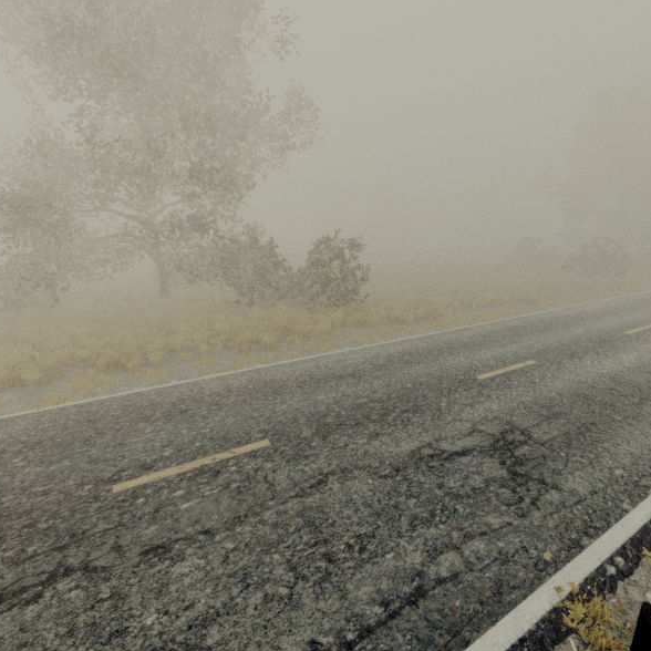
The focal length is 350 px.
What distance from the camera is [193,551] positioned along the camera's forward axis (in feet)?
12.7

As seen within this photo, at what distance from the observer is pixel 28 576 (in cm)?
359

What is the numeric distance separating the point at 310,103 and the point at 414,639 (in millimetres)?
20582

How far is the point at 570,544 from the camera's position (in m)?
4.09

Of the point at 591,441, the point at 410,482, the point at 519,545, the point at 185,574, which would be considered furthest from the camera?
the point at 591,441

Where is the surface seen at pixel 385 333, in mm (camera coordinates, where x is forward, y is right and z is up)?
(12510, 2118, -279)

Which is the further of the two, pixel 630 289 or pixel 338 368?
pixel 630 289

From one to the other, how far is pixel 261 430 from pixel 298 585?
286cm

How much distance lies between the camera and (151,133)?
45.4 ft

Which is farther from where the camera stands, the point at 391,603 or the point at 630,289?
the point at 630,289

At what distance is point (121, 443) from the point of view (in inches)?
230

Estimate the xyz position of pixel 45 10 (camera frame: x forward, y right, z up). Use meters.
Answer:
(9.99, -8.14, 9.17)

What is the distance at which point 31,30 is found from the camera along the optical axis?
16.3 meters

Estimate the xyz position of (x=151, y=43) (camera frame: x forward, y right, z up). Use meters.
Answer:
(11.47, -5.80, 9.37)

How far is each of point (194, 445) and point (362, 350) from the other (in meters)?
6.00

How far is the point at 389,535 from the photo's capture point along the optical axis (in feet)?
13.6

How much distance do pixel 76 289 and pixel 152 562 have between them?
23676 mm

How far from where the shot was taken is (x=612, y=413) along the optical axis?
6835 mm

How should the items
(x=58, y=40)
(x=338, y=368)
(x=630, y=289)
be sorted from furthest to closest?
(x=630, y=289) > (x=58, y=40) > (x=338, y=368)

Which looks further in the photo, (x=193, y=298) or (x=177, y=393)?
(x=193, y=298)

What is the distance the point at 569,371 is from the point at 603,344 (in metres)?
3.16

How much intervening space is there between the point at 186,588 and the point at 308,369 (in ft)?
19.2

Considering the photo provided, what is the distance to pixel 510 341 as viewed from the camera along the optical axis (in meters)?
11.1
